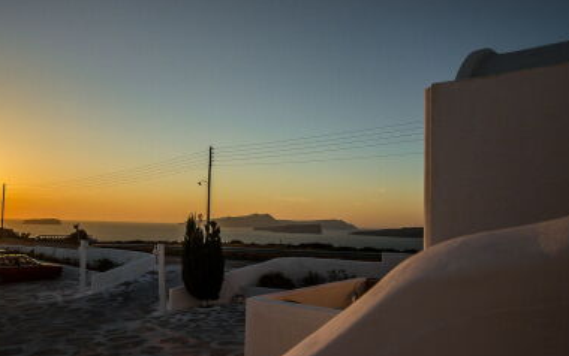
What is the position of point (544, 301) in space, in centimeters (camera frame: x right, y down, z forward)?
(102, 50, 171)

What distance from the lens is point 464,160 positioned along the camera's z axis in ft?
16.5

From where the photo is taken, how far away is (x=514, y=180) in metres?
4.76

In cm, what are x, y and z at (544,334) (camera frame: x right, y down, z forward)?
(102, 62, 169)

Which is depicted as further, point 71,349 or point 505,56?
point 71,349

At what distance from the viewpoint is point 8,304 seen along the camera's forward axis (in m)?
13.0

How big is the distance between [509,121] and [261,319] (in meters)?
4.36

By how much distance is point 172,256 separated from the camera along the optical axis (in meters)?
28.4

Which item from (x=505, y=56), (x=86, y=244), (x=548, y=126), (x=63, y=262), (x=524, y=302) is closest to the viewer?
(x=524, y=302)

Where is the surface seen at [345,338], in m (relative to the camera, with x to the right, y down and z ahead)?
(0.30, 0.82, 2.09)

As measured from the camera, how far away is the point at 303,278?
622 inches

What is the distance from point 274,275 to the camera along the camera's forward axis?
614 inches

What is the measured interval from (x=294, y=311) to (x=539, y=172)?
354 cm

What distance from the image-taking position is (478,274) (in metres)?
1.83

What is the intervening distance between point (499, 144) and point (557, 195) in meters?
0.78

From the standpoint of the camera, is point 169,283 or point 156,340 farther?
point 169,283

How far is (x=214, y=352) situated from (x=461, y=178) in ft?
20.1

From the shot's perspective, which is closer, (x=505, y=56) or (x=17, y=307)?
(x=505, y=56)

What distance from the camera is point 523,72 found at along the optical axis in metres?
4.83

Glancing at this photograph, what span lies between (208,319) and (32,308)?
6024mm

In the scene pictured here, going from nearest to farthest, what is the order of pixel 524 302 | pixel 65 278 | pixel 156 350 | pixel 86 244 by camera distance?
pixel 524 302, pixel 156 350, pixel 86 244, pixel 65 278

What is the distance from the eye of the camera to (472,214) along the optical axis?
16.0ft

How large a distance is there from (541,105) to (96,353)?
346 inches
